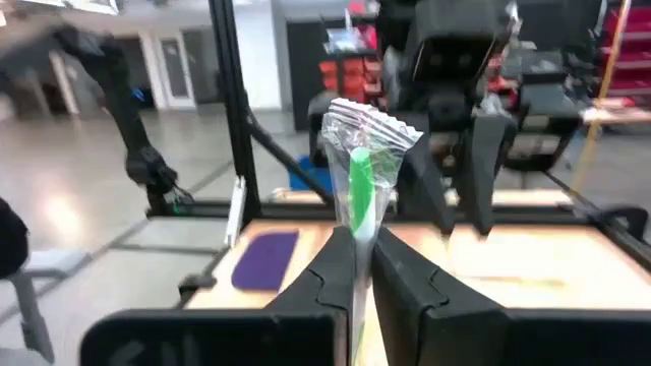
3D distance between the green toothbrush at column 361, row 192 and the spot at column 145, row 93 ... 6.23 metres
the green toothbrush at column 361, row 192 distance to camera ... 0.10 metres
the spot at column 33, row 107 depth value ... 5.37 metres
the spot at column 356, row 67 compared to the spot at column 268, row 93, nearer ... the spot at column 356, row 67
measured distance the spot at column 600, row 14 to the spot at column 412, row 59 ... 5.22 metres
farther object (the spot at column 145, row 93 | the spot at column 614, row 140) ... the spot at column 145, row 93
